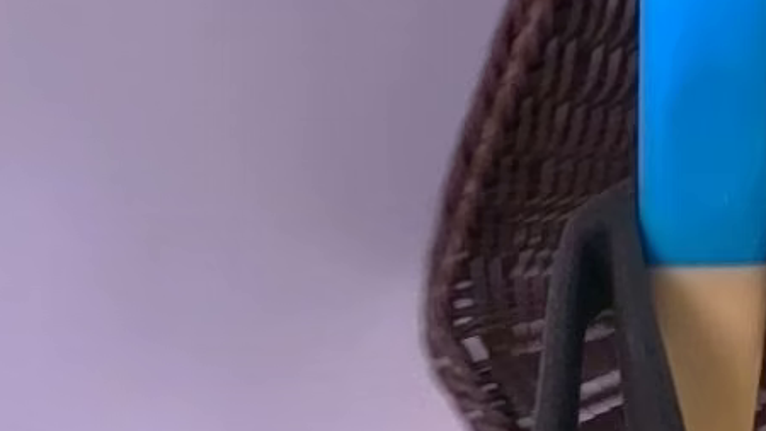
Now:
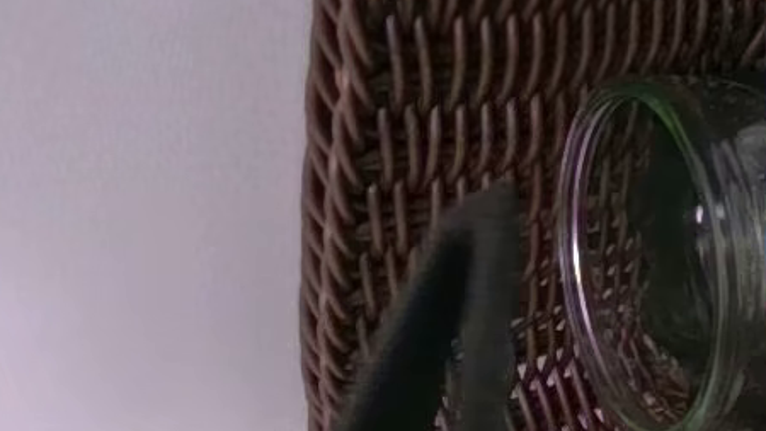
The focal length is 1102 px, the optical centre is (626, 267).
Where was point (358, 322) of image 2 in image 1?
[513, 160]
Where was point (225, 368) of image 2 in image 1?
[399, 180]
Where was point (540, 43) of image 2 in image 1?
out of view
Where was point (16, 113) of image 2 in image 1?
out of view
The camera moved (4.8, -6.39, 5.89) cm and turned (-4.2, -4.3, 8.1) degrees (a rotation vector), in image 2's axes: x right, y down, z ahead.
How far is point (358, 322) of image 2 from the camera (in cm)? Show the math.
Same point in image 1: (513, 160)
Lens distortion: small
Corrected for the turn = (513, 160) rotated by (4.2, 4.3, -8.1) degrees = (575, 90)
Parallax in y = 90 - 322 = -232 px
Pixels from centre = 90 - 267 = -177 px
Depth = (focal length * move down - pixels from centre * move ahead) / parallax = (1102 * (-6.39) - (-177) * 5.89) / (-232) = (-7041.78 - (-1042.53)) / (-232) = -5999.25 / (-232) = 25.9 cm
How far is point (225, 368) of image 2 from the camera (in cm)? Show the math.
Same point in image 1: (399, 180)
Lens distortion: small
Corrected for the turn = (399, 180) rotated by (4.2, 4.3, -8.1) degrees = (467, 127)
Parallax in x = 467 - 225 = 242 px
Pixels from centre = 467 - 626 = -159 px
Depth = (focal length * move right - pixels from centre * move ahead) / parallax = (1102 * 4.8 - (-159) * 5.89) / 242 = (5289.6 - (-936.51)) / 242 = 6226.11 / 242 = 25.7 cm
